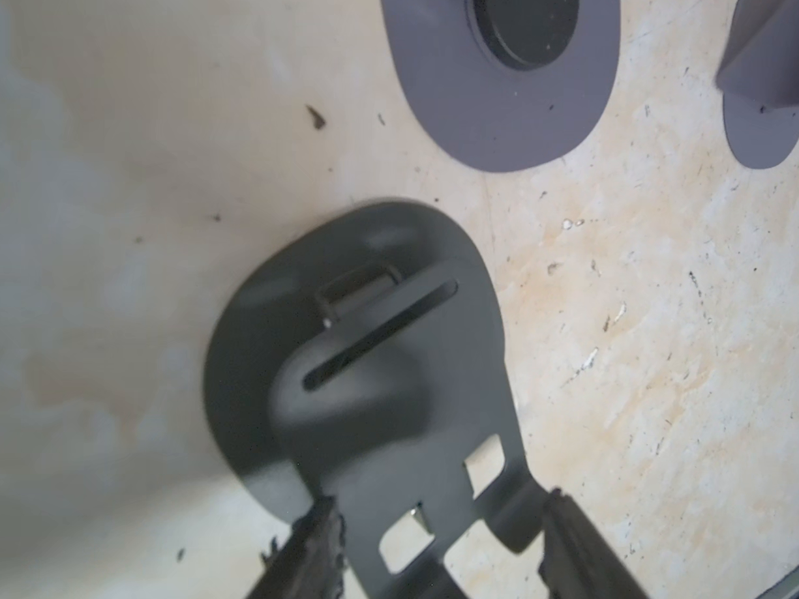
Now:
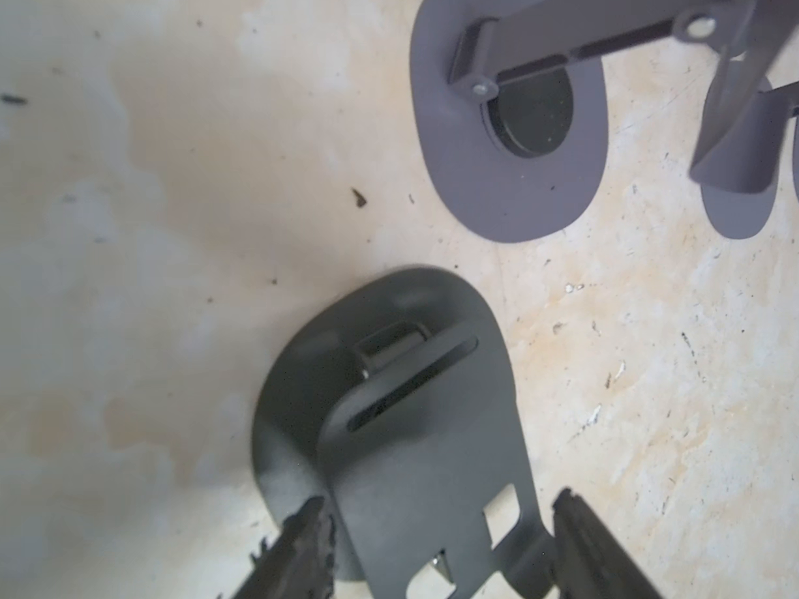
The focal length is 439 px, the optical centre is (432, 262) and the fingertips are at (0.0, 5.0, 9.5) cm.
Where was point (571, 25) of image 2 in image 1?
out of view
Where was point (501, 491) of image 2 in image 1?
[485, 442]
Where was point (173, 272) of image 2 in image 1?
[88, 206]
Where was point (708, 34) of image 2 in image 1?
out of view
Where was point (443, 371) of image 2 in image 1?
[418, 317]
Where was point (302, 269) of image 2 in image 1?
[250, 204]
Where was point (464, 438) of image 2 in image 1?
[443, 390]
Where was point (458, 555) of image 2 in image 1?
[437, 506]
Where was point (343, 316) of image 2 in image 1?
[302, 258]
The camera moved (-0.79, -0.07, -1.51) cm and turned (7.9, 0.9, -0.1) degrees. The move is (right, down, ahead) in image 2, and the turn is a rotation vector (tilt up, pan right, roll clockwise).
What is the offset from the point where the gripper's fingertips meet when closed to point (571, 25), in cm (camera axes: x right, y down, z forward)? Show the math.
Same point in image 1: out of view, so can't triangulate
Estimated depth ~ 9.9 cm
Right of the camera ~ 3.1 cm
Down from the camera ~ -5.0 cm
From the fingertips = (right, down, depth) - fingertips = (3.1, -5.0, 9.9) - (0.0, 5.0, 9.5) = (3.1, -10.0, 0.4) cm
Between the fingers? no
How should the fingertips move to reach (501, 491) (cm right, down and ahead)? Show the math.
Same point in image 1: (485, 442)
Lens distortion: small, but non-square pixels can throw off triangulation
Estimated depth ~ 14.4 cm
Right of the camera ~ 2.3 cm
Down from the camera ~ 7.0 cm
From the fingertips = (right, down, depth) - fingertips = (2.3, 7.0, 14.4) - (0.0, 5.0, 9.5) = (2.3, 2.0, 4.9) cm
Between the fingers? no
